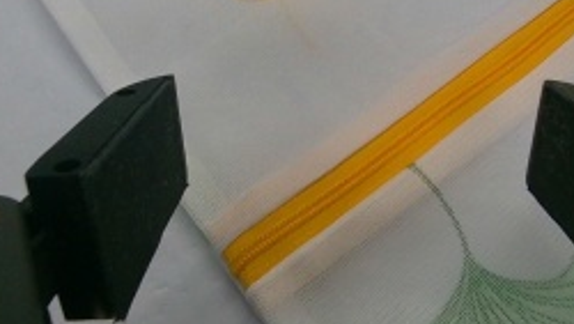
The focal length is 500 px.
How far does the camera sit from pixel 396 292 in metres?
0.12

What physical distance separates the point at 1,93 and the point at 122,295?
11.4cm

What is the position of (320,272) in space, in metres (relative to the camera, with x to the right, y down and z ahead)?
(0.009, 0.027, 0.126)

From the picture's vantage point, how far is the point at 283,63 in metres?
0.15

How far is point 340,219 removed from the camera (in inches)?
5.13

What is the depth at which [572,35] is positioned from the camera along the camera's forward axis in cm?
14.3

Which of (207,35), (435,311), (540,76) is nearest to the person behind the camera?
(435,311)

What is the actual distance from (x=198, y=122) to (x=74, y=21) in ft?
0.20

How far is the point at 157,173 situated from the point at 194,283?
4.7cm

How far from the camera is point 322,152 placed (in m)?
0.14

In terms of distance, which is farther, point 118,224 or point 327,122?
point 327,122

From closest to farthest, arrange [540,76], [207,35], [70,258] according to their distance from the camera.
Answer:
[70,258], [540,76], [207,35]

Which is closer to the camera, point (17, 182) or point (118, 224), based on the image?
point (118, 224)

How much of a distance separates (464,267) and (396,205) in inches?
0.89

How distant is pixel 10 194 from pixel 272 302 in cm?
8.3

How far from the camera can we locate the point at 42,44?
17.1 cm

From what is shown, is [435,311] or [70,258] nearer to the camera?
[70,258]

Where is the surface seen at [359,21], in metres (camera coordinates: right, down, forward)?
(0.023, -0.045, 0.155)

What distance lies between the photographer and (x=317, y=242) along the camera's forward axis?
5.07 inches

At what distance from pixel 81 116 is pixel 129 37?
0.098 ft

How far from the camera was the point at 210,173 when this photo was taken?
14.2 centimetres

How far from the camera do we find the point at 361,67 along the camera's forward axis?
0.487 ft

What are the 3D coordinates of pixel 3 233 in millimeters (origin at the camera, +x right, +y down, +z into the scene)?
(-38, 9, 70)
